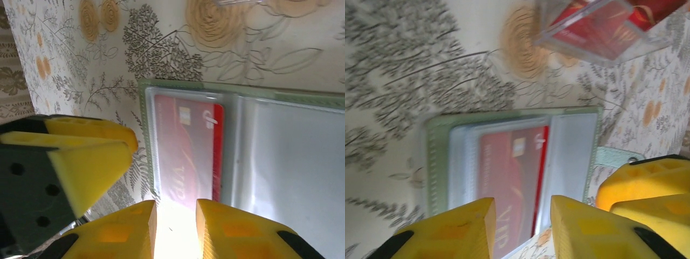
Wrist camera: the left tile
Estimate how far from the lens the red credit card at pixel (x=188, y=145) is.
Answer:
Approx. 5.3in
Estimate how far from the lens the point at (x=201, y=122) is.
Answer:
Approx. 4.8in
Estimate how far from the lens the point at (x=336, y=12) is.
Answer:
Approx. 3.0in
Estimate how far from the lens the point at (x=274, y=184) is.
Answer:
Approx. 4.2in
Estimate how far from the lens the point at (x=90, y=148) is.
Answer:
Approx. 4.0in
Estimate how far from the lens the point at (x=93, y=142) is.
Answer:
Approx. 4.2in
